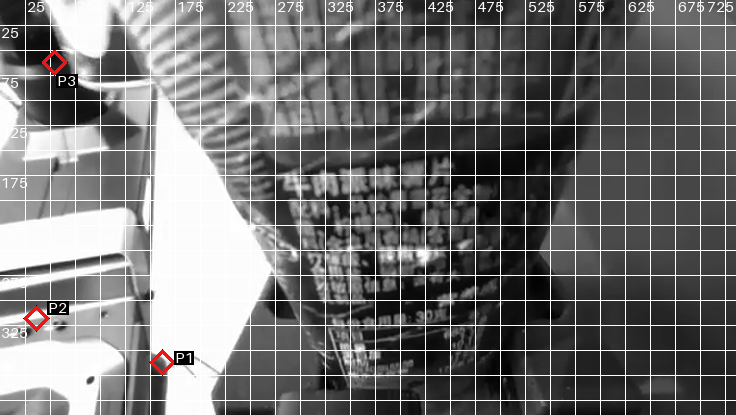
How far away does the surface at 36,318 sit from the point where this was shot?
34.9 centimetres

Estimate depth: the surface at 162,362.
34.8 centimetres

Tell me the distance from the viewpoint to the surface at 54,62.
38.5 centimetres

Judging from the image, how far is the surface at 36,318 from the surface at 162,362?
11.0 centimetres

